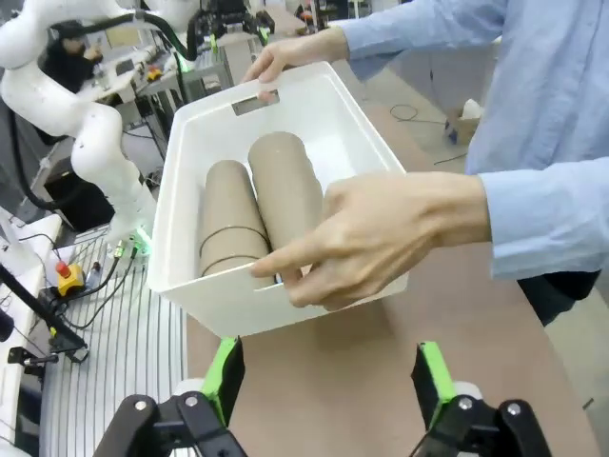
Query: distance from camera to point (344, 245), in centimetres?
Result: 23.3 cm.
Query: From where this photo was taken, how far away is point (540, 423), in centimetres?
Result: 36.9 cm.
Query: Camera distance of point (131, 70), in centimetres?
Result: 214.0 cm.
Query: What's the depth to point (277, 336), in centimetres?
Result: 54.8 cm.
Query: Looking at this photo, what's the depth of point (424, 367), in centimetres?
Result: 11.3 cm.
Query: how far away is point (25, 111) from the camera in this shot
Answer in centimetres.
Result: 52.2 cm.
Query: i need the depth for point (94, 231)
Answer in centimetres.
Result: 101.7 cm.
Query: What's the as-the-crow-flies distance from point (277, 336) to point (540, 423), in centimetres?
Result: 45.2 cm.
